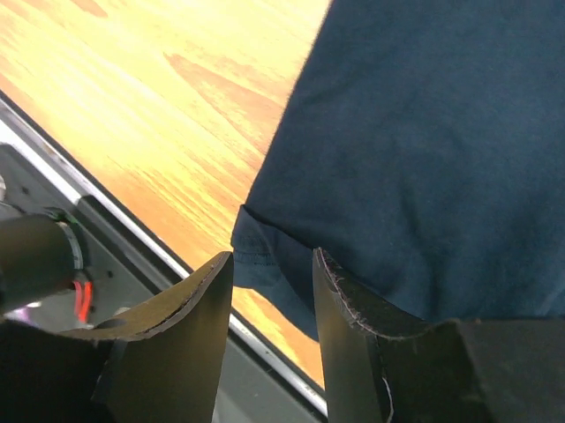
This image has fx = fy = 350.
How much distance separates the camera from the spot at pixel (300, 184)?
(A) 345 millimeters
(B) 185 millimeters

B

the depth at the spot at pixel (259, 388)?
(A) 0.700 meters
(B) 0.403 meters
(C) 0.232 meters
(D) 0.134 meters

C

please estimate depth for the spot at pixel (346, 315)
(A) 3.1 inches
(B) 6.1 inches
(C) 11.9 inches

A

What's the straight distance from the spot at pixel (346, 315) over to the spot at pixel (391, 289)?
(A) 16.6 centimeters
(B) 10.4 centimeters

B

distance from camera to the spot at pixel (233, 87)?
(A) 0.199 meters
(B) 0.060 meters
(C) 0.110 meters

A

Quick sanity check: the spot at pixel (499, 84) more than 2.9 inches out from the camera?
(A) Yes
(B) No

A

